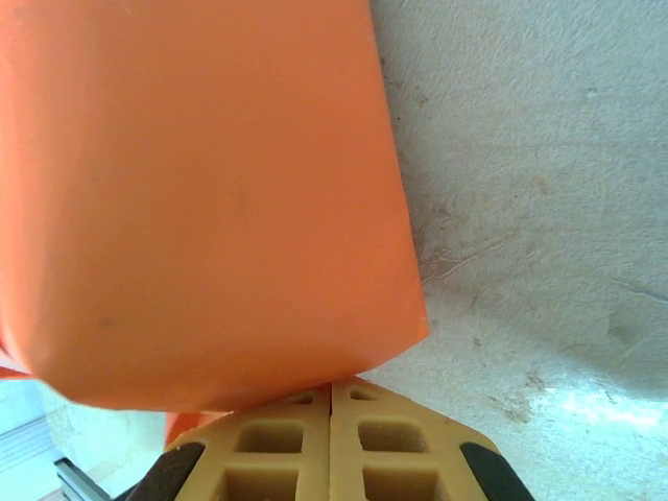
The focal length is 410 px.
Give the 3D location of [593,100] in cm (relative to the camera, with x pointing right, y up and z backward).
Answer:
(5.4, 3.0, -8.4)

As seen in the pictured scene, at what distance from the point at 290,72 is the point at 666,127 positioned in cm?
7.2

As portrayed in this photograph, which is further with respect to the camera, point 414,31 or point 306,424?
point 414,31

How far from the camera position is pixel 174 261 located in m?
0.07

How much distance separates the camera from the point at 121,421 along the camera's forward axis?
0.34m

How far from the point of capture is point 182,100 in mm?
71

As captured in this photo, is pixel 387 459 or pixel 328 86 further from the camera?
pixel 328 86

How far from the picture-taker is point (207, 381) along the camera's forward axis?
0.07 m

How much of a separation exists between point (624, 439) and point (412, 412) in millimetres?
58

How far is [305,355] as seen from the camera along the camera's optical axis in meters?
0.08

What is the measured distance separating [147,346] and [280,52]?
5.9cm

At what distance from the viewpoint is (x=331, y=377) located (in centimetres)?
8.5

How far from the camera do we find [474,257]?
108 millimetres

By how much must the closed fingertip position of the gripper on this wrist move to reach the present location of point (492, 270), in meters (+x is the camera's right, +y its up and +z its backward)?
(0.041, 0.028, -0.012)

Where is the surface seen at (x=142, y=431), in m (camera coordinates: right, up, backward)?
(-0.144, -0.139, -0.310)

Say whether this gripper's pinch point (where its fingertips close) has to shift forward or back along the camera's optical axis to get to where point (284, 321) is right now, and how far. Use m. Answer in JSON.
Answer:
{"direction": "back", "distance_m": 0.018}

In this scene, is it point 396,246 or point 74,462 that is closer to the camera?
point 396,246

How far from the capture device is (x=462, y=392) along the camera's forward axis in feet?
0.39

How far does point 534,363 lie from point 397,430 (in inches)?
1.97

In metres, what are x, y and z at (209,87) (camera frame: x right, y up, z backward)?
(-0.022, 0.029, -0.073)

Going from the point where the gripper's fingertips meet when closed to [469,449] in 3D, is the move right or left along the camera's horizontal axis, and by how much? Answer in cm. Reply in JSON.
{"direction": "right", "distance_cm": 2.0}

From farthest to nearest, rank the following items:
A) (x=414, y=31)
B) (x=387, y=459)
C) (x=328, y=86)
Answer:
(x=414, y=31), (x=328, y=86), (x=387, y=459)

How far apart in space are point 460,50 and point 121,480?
0.45 meters

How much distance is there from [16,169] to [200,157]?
2.7 centimetres

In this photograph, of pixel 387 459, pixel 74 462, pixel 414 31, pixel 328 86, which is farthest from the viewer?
pixel 74 462

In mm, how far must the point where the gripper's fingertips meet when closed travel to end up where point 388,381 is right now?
48

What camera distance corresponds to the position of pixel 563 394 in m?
0.10
